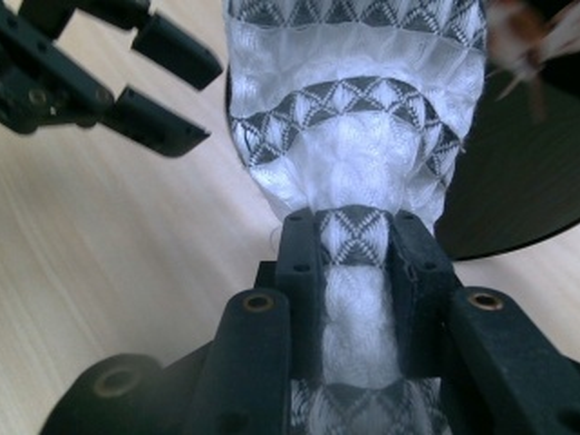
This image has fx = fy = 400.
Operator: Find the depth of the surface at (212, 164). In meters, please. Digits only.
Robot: 0.283
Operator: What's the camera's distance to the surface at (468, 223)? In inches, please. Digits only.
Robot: 8.5
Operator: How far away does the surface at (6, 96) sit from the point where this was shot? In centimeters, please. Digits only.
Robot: 14.6
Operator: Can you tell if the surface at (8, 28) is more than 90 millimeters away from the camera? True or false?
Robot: true
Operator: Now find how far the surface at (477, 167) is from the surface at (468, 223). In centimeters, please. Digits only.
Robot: 4.7
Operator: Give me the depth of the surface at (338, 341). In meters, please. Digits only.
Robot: 0.078
